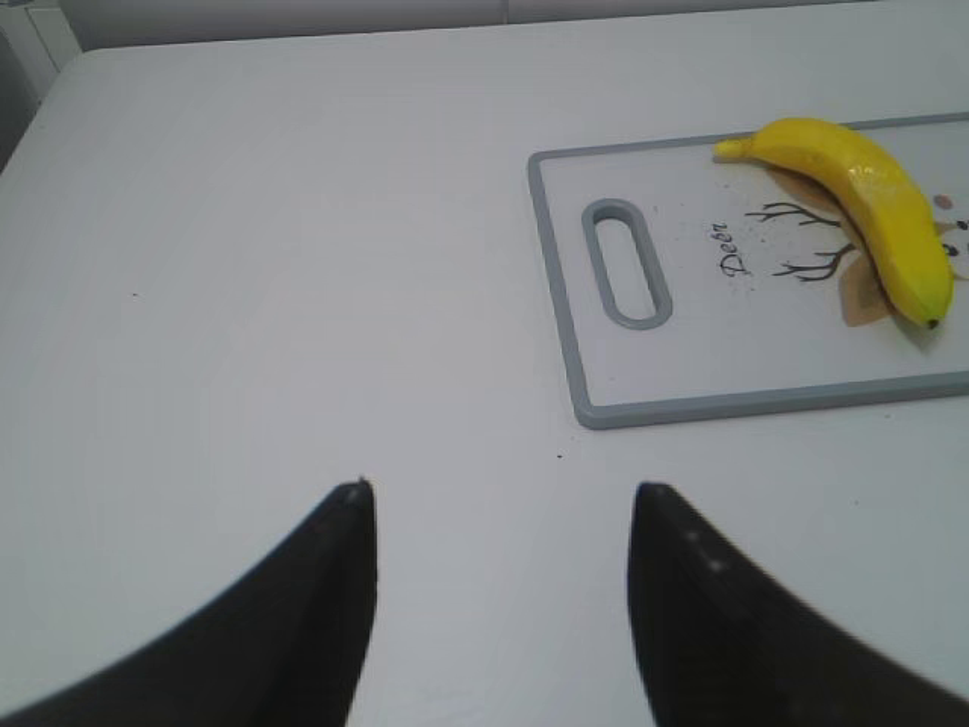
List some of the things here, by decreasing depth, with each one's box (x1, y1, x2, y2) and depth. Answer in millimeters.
yellow banana: [715, 118, 954, 329]; 423 mm
white cutting board: [530, 115, 969, 429]; 414 mm

